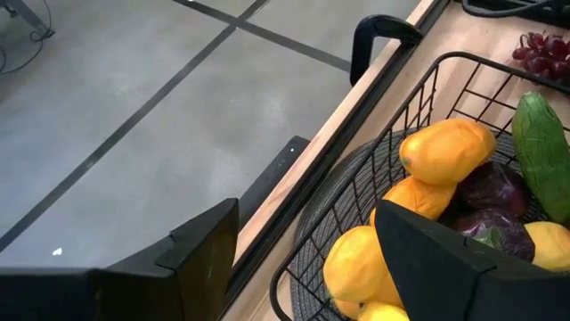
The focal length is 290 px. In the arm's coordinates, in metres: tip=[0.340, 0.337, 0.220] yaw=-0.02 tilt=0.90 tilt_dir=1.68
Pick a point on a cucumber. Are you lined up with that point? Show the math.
Cucumber: pixel (543, 152)
Going straight down, the gripper lands at: (329, 277)
Gap right in the picture: about 0.188 m
Gap up in the picture: about 0.093 m
Picture right, in the arm's axes = (cos(yaw), sin(yaw)) = (cos(-0.02), sin(-0.02)) = (1.000, -0.020)
Picture up, in the arm's axes = (-sin(yaw), cos(yaw)) = (0.020, 1.000)
Move = gap right * picture right + gap up * picture up = 0.188 * (1.000, -0.020) + 0.093 * (0.020, 1.000) = (0.190, 0.089) m
Target = tip + move = (0.340, 0.337) + (0.190, 0.089) = (0.530, 0.426) m
Distance to move = sqrt(0.190^2 + 0.089^2) = 0.210 m
Lined up (within 0.02 m)? 0.210 >= 0.02, so no
